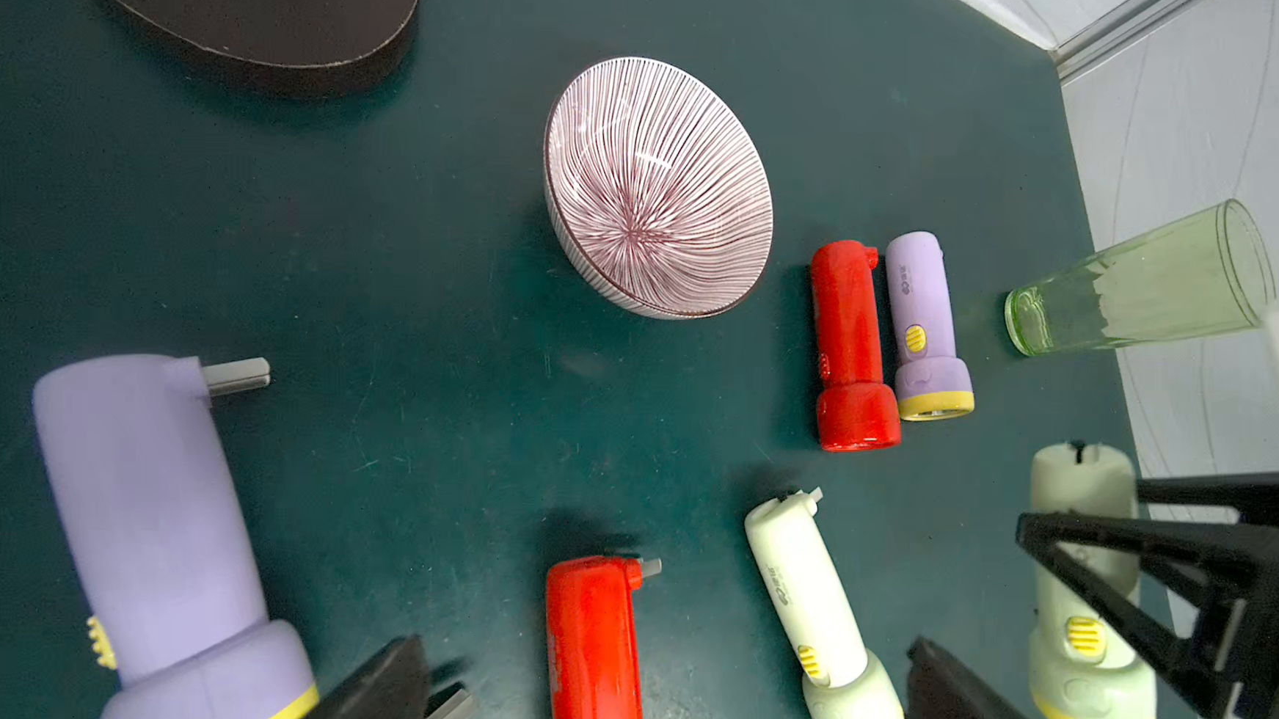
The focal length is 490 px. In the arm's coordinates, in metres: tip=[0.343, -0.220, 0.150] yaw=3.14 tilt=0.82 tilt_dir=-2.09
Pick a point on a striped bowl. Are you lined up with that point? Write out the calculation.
Striped bowl: at (657, 195)
Spot straight below the gripper: (519, 582)
Gap right in the image ≈ 0.057 m
Gap up in the image ≈ 0.180 m
Image right, in the arm's axes = (cos(yaw), sin(yaw)) = (cos(3.14), sin(3.14)) = (-1.000, 0.002)
Image up, in the arm's axes = (-sin(yaw), cos(yaw)) = (-0.002, -1.000)
Move = gap right · image right + gap up · image up = 0.057 · (-1.000, 0.002) + 0.180 · (-0.002, -1.000) = (-0.057, -0.180) m
Goal = tip + move = (0.343, -0.220) + (-0.057, -0.180) = (0.286, -0.400) m
Distance to move = √((-0.057)² + (-0.180)²) = 0.189 m
Lined up (within 0.02 m)? 0.189 ≥ 0.02, so no
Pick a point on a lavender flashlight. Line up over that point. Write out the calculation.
Lavender flashlight: at (932, 376)
Spot straight below the gripper: (519, 582)
Gap right in the image ≈ 0.245 m
Gap up in the image ≈ 0.106 m
Image right, in the arm's axes = (cos(yaw), sin(yaw)) = (cos(3.14), sin(3.14)) = (-1.000, 0.002)
Image up, in the arm's axes = (-sin(yaw), cos(yaw)) = (-0.002, -1.000)
Move = gap right · image right + gap up · image up = 0.245 · (-1.000, 0.002) + 0.106 · (-0.002, -1.000) = (-0.245, -0.106) m
Goal = tip + move = (0.343, -0.220) + (-0.245, -0.106) = (0.098, -0.326) m
Distance to move = √((-0.245)² + (-0.106)²) = 0.267 m
Lined up to begin with (within 0.02 m)? 0.267 ≥ 0.02, so no
